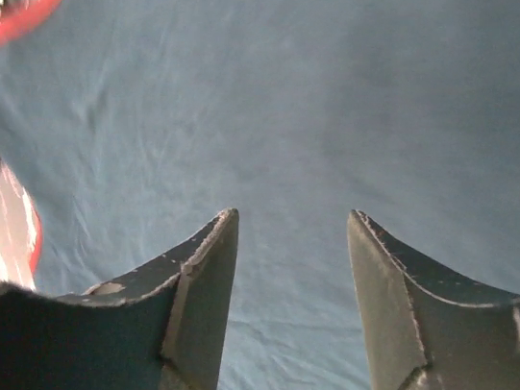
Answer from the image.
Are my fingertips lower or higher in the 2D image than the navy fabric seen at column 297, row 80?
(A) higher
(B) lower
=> (B) lower
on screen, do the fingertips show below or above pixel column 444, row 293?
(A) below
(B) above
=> (B) above
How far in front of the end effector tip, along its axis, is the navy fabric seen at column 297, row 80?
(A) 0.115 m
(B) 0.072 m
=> (A) 0.115 m
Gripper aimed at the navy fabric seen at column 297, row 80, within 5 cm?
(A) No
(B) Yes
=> (B) Yes
